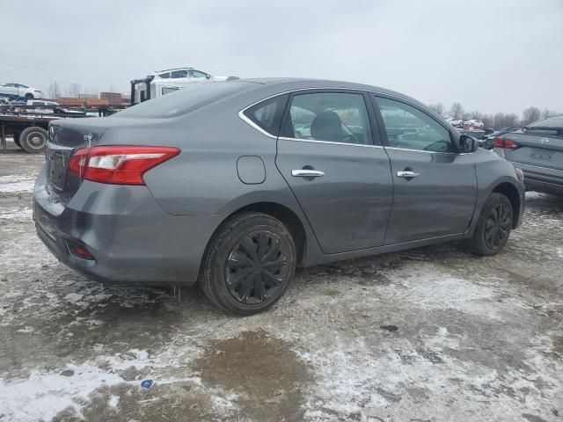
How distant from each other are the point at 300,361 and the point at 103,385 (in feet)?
3.24

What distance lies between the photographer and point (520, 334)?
282 cm

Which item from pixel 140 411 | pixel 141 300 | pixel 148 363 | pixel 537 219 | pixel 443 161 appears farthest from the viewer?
pixel 537 219

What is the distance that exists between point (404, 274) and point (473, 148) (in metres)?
1.35

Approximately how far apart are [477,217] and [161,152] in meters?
3.02

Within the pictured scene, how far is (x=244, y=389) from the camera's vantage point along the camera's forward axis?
2.17 meters

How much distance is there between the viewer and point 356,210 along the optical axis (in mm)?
3207

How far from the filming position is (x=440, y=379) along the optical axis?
231 cm

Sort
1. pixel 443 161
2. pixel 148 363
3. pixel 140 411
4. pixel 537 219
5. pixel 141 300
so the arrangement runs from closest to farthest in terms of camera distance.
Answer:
pixel 140 411 → pixel 148 363 → pixel 141 300 → pixel 443 161 → pixel 537 219

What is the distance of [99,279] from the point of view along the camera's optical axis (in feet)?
8.00

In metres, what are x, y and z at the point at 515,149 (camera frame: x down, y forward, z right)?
(-0.87, 6.40, 3.32)

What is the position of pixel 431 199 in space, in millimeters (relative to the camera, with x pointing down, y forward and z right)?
(-97, 3670, 1223)

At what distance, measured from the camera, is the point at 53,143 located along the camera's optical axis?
2.91 meters

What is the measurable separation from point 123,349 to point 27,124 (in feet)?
41.6

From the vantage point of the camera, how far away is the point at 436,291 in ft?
11.3

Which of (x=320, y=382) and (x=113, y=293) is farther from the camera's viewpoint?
(x=113, y=293)

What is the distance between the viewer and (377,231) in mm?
3395

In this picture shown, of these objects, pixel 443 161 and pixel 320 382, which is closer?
pixel 320 382

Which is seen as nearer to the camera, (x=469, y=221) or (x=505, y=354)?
(x=505, y=354)

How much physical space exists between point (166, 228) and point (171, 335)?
663 millimetres

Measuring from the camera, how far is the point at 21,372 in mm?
2225

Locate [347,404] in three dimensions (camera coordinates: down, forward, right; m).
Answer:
(0.90, 2.08, 0.31)

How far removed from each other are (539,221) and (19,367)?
6.14m
